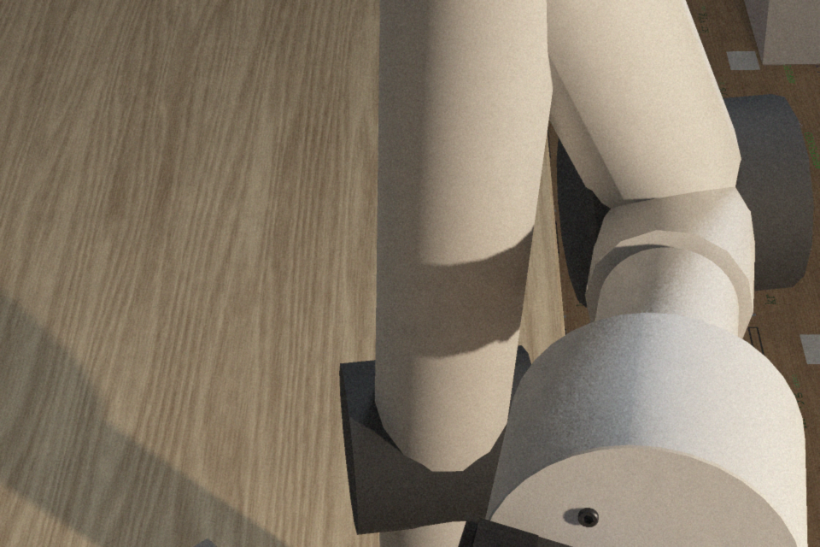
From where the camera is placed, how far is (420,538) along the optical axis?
697 millimetres

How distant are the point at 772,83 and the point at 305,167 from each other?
63.08 inches

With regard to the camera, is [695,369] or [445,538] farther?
[445,538]

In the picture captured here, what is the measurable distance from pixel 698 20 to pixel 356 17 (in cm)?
156.3

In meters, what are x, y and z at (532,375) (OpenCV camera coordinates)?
(0.032, 0.027, 0.474)

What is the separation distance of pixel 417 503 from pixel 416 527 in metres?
0.025

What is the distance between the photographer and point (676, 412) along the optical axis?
0.428m

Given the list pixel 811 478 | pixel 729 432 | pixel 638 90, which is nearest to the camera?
pixel 729 432

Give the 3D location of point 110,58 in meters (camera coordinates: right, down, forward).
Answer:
(-0.212, -0.152, 1.276)

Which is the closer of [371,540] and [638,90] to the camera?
[638,90]

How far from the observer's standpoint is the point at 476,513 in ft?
2.240

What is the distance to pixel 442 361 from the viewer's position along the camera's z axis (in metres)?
0.602

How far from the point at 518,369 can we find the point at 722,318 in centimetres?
17.5

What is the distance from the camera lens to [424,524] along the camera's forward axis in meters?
0.688

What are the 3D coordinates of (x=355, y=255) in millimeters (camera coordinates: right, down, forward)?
(-32, -11, 1075)

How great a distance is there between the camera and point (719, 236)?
1.781 ft

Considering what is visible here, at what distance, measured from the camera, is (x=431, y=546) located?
69.9cm

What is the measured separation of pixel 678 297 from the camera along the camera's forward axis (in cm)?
51.2

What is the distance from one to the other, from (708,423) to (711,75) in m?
0.152

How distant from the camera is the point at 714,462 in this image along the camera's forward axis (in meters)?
0.415

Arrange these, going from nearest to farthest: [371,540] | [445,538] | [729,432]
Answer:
[729,432]
[445,538]
[371,540]
